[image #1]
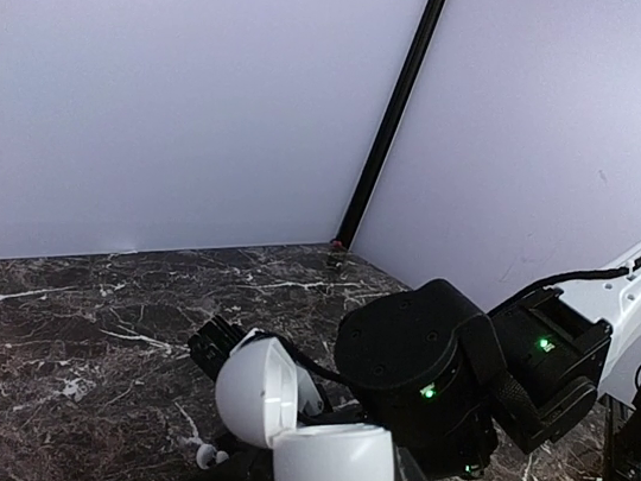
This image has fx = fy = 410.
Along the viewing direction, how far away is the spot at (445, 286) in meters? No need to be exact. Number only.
0.19
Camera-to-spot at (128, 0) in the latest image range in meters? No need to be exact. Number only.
0.42
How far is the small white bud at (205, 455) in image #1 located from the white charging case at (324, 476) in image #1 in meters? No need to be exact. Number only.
0.28
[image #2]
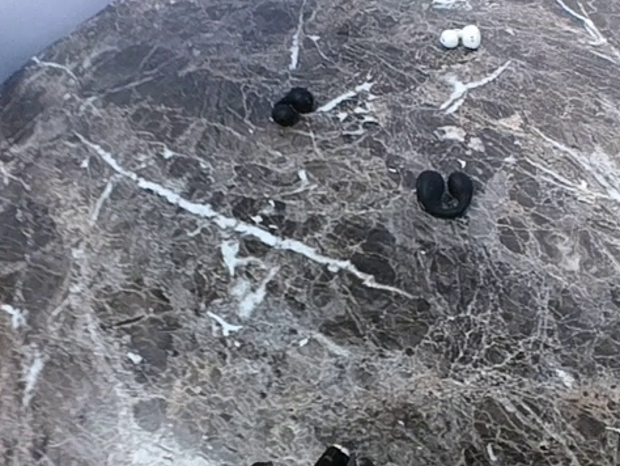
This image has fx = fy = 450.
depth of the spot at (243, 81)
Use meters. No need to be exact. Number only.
0.30
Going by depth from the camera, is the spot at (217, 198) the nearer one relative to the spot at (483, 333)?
no
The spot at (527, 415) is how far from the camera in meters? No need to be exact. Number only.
0.14
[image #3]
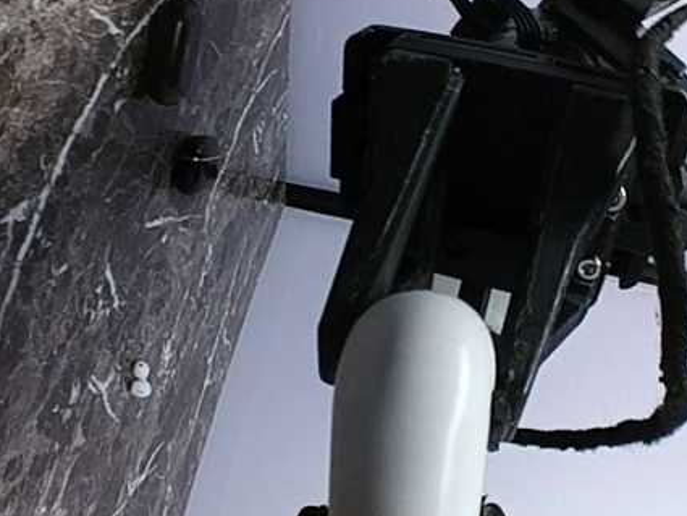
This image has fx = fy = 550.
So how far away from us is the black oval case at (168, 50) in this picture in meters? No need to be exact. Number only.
0.30
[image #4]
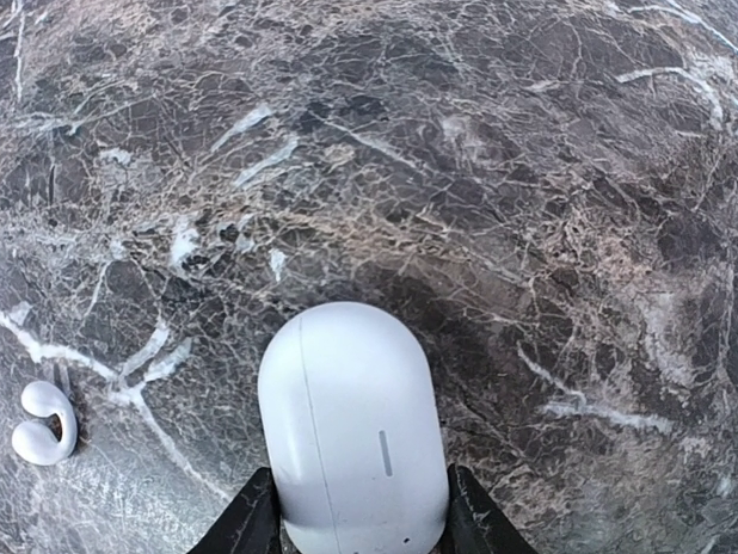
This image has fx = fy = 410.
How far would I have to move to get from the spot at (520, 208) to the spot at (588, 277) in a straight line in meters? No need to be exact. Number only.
0.03
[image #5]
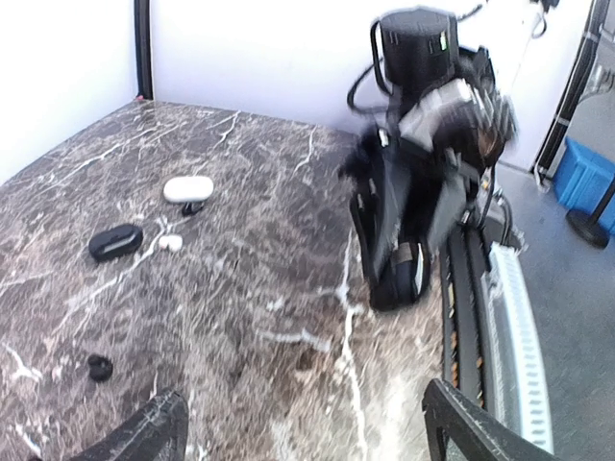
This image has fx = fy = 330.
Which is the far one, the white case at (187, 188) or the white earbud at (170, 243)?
white case
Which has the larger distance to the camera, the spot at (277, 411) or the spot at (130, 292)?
spot at (130, 292)
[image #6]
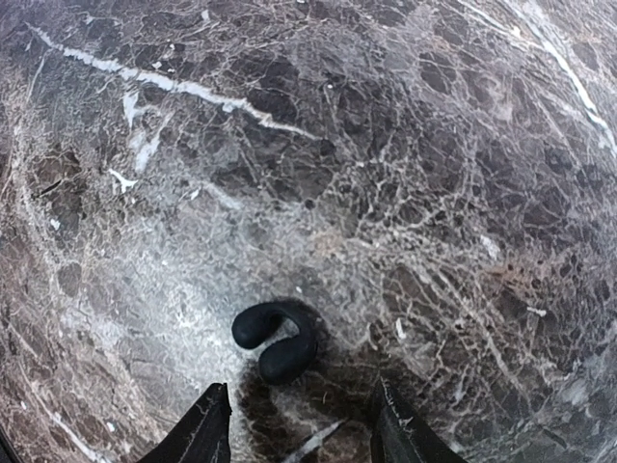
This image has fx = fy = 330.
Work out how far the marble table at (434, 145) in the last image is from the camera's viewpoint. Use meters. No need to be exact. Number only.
0.10
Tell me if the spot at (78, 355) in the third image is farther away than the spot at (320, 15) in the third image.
no
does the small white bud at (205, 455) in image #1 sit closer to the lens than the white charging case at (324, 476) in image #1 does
no
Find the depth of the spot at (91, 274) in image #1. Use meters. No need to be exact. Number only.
0.47
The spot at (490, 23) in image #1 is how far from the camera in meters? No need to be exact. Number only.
0.80
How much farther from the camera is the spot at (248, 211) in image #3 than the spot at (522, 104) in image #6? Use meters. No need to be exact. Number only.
0.56
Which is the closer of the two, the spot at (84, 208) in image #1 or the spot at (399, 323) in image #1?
spot at (399, 323) in image #1
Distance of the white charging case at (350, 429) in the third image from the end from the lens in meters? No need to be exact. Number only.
0.08
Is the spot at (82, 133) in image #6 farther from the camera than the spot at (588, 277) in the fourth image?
yes
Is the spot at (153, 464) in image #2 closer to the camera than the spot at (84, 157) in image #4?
no
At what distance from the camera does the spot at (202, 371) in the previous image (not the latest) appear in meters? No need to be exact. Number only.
0.25
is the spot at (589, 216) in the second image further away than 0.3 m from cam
no
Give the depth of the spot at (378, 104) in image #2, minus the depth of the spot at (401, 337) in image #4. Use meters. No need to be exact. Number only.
0.16
